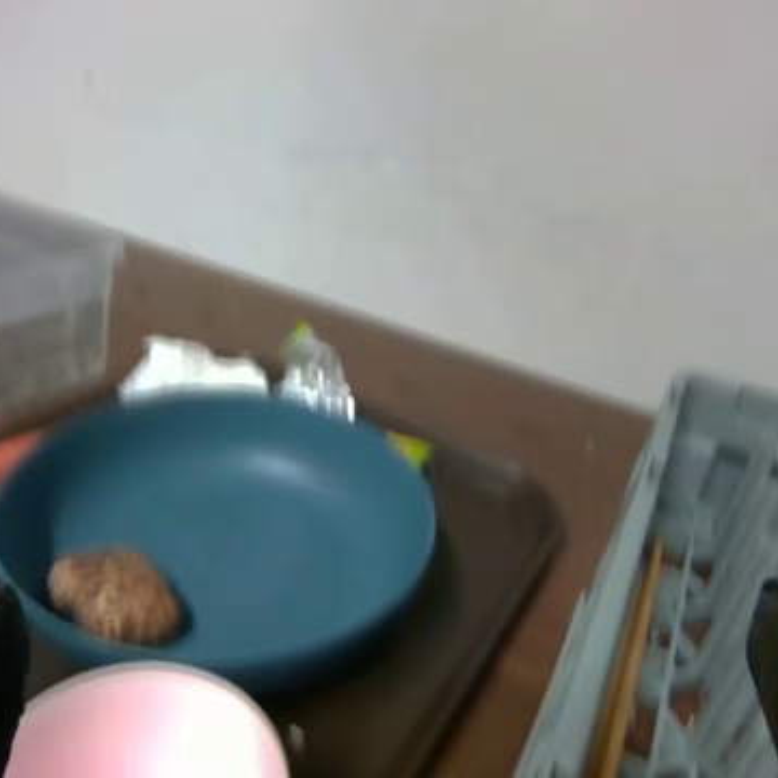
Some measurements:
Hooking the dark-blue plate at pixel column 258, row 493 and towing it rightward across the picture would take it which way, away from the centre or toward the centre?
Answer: Toward the centre.
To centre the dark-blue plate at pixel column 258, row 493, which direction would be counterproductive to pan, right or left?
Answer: Right.
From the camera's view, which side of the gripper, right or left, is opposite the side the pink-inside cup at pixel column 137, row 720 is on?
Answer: Right.
